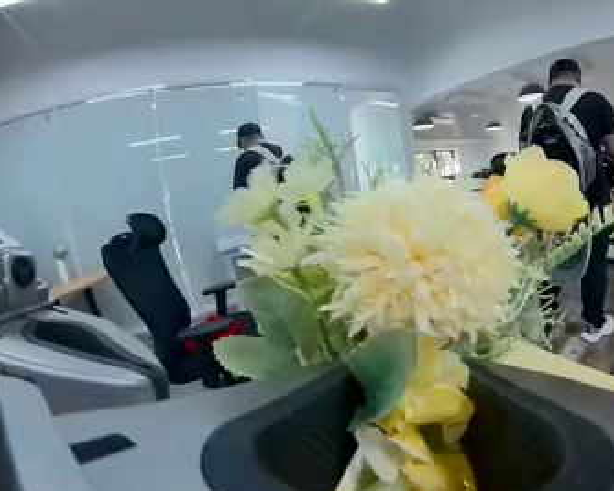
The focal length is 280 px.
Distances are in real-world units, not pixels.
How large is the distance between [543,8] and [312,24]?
298.5 centimetres

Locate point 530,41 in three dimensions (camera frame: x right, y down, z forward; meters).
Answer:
(2.308, -2.349, 1.936)

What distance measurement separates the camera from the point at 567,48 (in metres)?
1.598

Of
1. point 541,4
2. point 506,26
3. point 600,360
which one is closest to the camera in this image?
point 600,360

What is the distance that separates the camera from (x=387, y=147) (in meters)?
4.024

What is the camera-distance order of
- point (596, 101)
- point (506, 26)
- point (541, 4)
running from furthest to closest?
point (506, 26) > point (541, 4) > point (596, 101)

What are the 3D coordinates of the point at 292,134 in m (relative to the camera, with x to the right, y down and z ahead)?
(-0.237, -1.401, 3.514)

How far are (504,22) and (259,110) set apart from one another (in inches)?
127.81

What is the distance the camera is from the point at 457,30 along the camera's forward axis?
2.789 m

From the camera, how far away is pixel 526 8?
1.816 metres

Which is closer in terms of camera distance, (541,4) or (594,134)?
(594,134)

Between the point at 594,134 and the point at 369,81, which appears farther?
the point at 369,81

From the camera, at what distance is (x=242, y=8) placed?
9.870 ft

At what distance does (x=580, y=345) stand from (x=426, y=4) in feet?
15.803

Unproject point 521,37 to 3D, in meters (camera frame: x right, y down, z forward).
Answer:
(2.251, -2.439, 2.016)

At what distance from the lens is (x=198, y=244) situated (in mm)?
3390

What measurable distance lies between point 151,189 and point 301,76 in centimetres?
229.4

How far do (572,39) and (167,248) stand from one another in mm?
4999

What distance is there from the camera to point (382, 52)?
3.662m

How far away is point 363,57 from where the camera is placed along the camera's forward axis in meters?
3.605

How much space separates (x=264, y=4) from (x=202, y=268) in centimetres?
337.8

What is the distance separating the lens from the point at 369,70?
3.662 metres

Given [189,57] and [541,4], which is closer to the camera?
[541,4]
